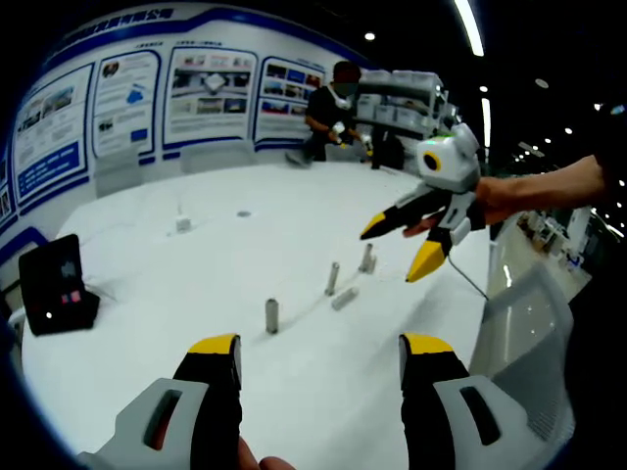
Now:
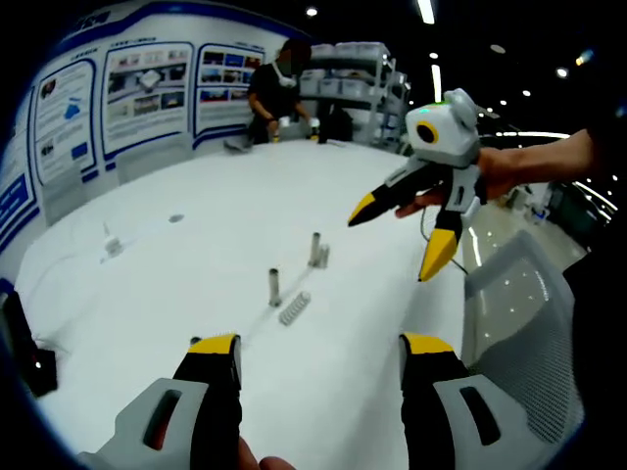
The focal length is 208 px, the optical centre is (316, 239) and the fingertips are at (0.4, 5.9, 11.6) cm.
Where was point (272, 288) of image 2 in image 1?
[331, 280]
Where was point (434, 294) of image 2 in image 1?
[457, 311]
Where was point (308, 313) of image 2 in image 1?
[354, 306]
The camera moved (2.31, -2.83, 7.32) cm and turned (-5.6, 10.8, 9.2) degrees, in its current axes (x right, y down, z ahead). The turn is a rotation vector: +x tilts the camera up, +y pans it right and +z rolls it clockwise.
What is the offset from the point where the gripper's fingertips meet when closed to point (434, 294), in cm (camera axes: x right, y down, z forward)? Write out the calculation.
Match in image 1: (457, 311)
Lens distortion: too large to triangulate
Depth ≈ 29.4 cm
Right of the camera ≈ 19.3 cm
Down from the camera ≈ 8.9 cm
From the fingertips = (right, down, depth) − fingertips = (19.3, 8.9, 29.4) − (0.4, 5.9, 11.6) = (18.9, 3.0, 17.8) cm
Would the fingertips close on that exact spot? no
